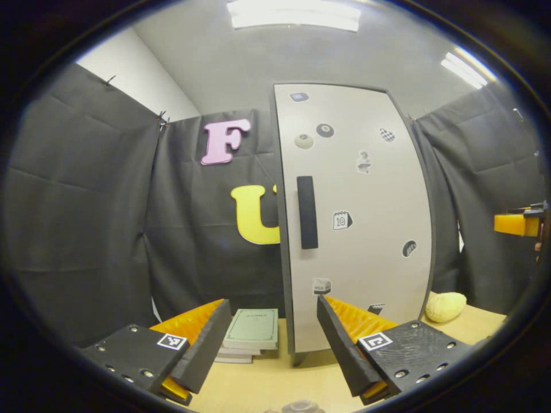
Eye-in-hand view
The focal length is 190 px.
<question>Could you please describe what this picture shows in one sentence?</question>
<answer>A gripper's two fingers reach towards a pale, sticker-covered cabinet on a light wooden surface, with dark curtains and large colourful letters behind it.</answer>
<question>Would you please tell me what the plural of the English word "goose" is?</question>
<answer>Geese</answer>
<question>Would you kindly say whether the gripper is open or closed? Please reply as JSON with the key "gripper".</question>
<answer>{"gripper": "open"}</answer>
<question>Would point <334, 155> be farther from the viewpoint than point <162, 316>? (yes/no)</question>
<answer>No</answer>
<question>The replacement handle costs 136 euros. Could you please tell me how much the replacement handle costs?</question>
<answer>136 euros</answer>
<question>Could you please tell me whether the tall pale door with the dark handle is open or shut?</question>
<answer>The door appears to be shut.</answer>
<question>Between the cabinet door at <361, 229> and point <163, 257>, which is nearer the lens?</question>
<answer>The cabinet door at <361, 229></answer>
